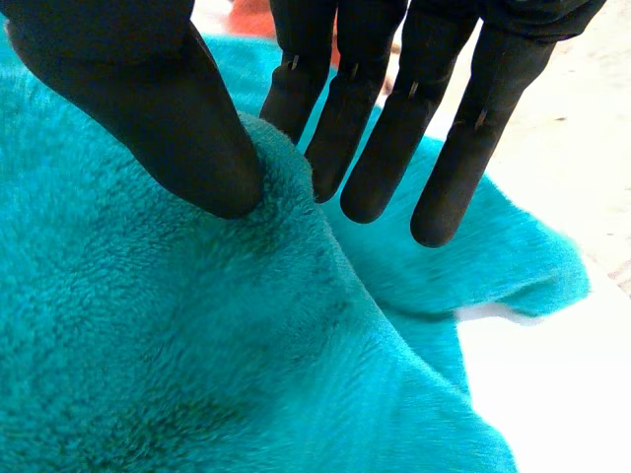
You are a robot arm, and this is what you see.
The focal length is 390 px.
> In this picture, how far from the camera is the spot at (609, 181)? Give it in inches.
I'd estimate 19.2in.
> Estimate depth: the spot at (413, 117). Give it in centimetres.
About 14.5cm from the camera.
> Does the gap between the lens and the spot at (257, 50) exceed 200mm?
Yes
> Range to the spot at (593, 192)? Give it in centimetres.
Approximately 50.2cm.
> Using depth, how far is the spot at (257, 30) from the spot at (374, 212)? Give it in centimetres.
Just about 27.9cm.
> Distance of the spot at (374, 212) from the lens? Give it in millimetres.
Roughly 150mm.
